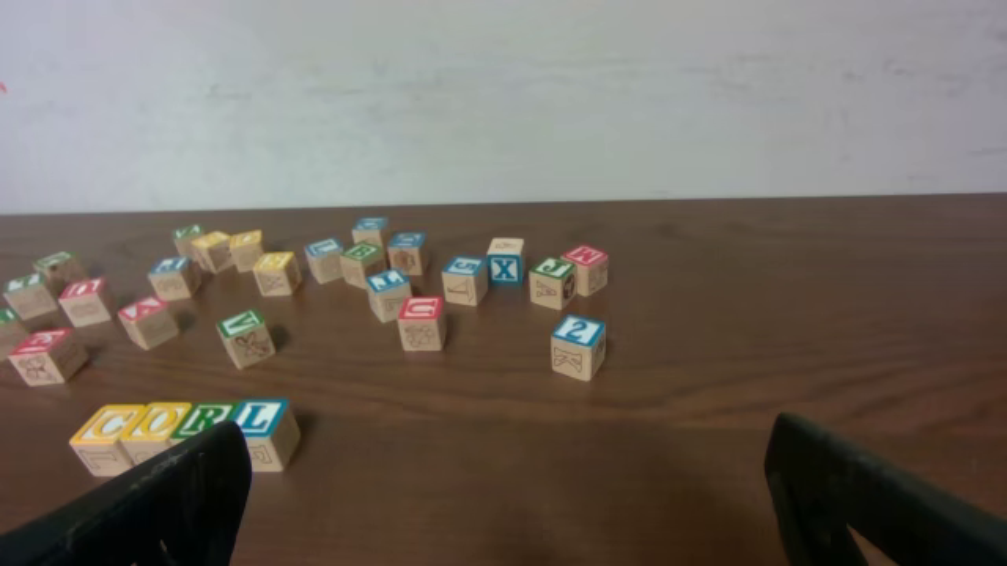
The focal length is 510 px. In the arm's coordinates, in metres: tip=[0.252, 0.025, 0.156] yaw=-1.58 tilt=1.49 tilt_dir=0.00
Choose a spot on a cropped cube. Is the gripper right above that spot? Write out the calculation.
Cropped cube: at (463, 275)
Going straight down, the gripper lands: below the picture
Offset right in the picture ≈ -0.043 m
Offset up in the picture ≈ 0.307 m
Picture right, in the arm's axes = (cos(yaw), sin(yaw)) = (cos(-1.58), sin(-1.58)) = (-0.009, -1.000)
Picture up, in the arm's axes = (-sin(yaw), cos(yaw)) = (1.000, -0.009)
Move = offset right * picture right + offset up * picture up = -0.043 * (-0.009, -1.000) + 0.307 * (1.000, -0.009) = (0.307, 0.040) m
Goal = tip + move = (0.252, 0.025) + (0.307, 0.040) = (0.559, 0.065) m
Length of the move = sqrt(0.307^2 + 0.040^2) = 0.310 m
Lined up (within 0.02 m)? 0.310 >= 0.02, so no
